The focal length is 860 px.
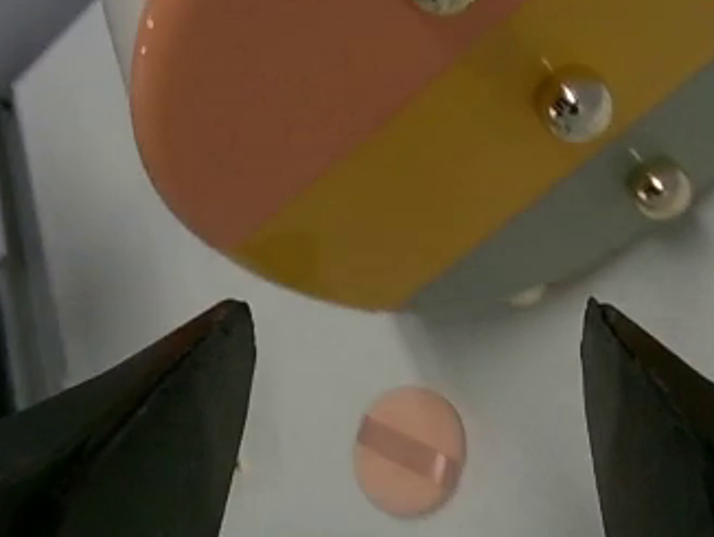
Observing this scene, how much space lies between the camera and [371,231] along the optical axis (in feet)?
0.916

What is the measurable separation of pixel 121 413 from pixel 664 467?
2.36 inches

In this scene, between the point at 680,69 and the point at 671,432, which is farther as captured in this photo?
the point at 680,69

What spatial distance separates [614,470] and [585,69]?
0.501 feet

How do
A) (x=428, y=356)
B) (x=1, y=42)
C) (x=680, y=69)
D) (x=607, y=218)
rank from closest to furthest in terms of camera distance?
(x=680, y=69) → (x=607, y=218) → (x=428, y=356) → (x=1, y=42)

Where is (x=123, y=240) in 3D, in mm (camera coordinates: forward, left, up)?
(595, 155, 20)

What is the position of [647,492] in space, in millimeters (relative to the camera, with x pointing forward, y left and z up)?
(102, -35, -27)

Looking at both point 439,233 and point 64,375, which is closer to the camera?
point 439,233

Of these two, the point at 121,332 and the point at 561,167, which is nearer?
the point at 561,167

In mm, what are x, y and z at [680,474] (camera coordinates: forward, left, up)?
(87, -34, -22)

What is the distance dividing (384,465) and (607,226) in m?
0.157

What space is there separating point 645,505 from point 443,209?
184 millimetres

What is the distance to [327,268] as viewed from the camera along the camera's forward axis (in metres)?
0.288

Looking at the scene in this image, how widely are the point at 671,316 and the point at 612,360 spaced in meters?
0.247

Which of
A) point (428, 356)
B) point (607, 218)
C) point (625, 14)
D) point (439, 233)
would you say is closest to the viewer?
point (625, 14)

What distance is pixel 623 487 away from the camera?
117 mm

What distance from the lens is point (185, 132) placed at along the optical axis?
22.0 cm

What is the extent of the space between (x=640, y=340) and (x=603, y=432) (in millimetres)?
22

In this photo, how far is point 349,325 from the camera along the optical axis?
0.457m

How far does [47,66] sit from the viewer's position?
2.384ft

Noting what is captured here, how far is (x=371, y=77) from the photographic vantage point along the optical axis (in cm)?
22.0

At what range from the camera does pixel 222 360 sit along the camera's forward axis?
0.133 m

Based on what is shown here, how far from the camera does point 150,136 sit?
0.723ft
